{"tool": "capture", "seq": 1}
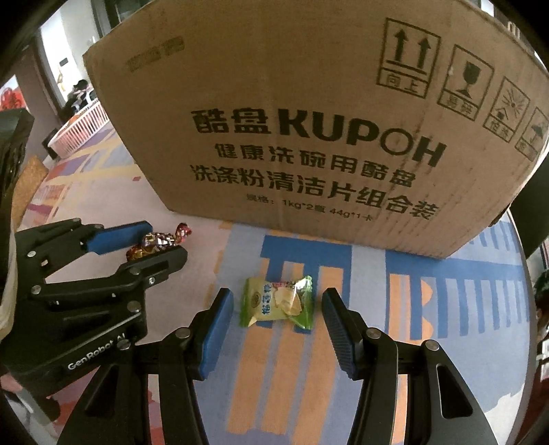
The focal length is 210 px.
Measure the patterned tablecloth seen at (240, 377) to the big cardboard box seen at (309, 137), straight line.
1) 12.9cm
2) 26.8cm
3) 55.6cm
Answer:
1
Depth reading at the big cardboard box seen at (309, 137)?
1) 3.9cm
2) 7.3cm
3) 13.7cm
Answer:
2
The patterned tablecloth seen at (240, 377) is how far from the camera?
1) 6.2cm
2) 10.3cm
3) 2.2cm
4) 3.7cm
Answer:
2
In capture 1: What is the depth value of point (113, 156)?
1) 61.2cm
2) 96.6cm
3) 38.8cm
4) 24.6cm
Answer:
4
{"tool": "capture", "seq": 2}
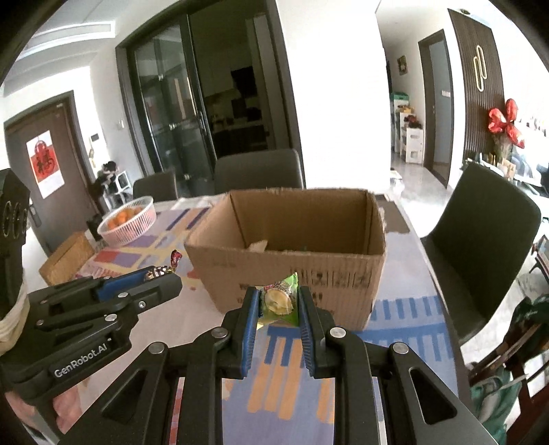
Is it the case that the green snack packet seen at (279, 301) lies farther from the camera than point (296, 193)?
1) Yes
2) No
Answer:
2
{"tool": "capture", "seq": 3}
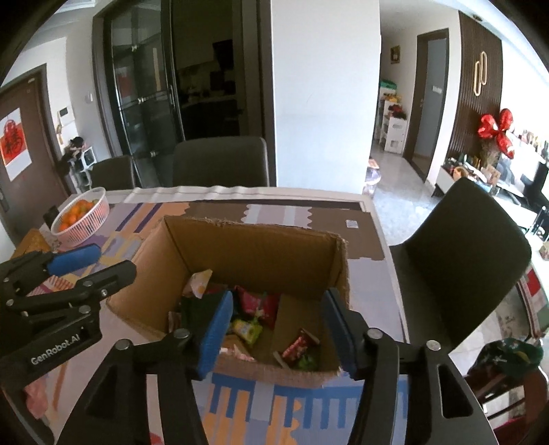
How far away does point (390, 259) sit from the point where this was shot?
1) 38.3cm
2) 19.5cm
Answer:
1
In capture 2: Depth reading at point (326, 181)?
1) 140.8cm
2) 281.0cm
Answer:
1
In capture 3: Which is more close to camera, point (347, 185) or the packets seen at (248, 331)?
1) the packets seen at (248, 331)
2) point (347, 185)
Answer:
1
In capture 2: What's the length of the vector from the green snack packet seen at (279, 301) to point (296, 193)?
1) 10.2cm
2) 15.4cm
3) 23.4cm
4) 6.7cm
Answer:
3
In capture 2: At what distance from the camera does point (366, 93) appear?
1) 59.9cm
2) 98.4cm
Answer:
2
